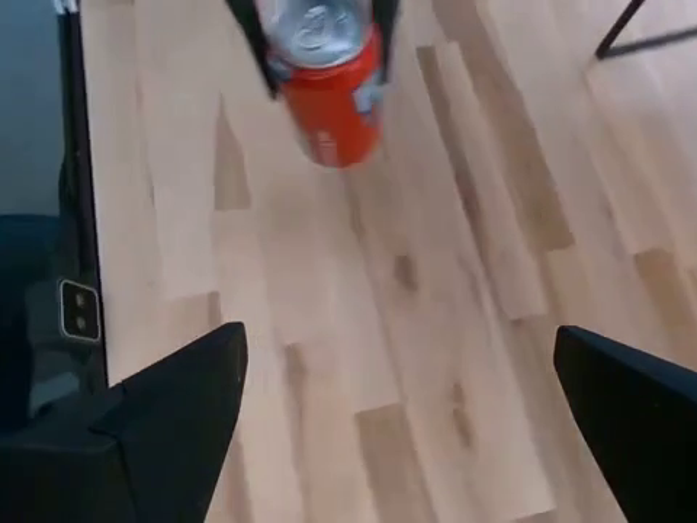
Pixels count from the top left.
Question: Give me the range from the camera to the carried can @ (330, 87). Report lengths in centimetres.
Answer: 25.7cm

Question: Estimate the distance from the camera to the spot at pixel (225, 195). Report lengths in centimetres.
Answer: 42.4cm

Question: Along the viewing direction, how far away is the spot at pixel (516, 111) (centimetres)?
Answer: 44.4cm

